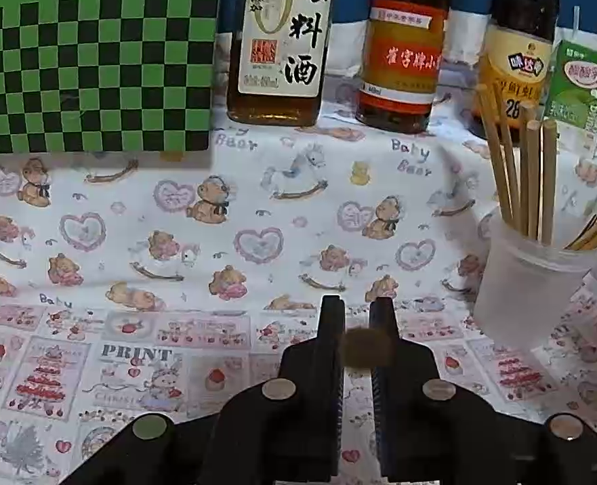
### Point to a frosted plastic cup, then give the depth in centimetres. It may not be in the frame, in which case answer "absent".
(526, 288), 28 cm

### depth from camera for the green drink carton
Measure in centimetres. Roughly is fine. Tell me briefly. It may not be in the frame, in which case answer "absent".
The camera is 31 cm from the green drink carton.

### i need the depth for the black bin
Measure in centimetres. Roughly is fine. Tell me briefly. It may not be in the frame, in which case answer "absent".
absent

### Estimate depth: the oyster sauce bottle. Measure in centimetres. Roughly is fine. Tell me briefly. It may not be in the frame, in which case answer "absent".
Estimated at 27 cm.

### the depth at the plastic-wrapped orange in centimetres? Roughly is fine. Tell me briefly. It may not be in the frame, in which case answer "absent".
absent

### what depth is point (368, 271) at
Measure in centimetres. Roughly is fine. Tell me briefly.
About 34 cm from the camera.

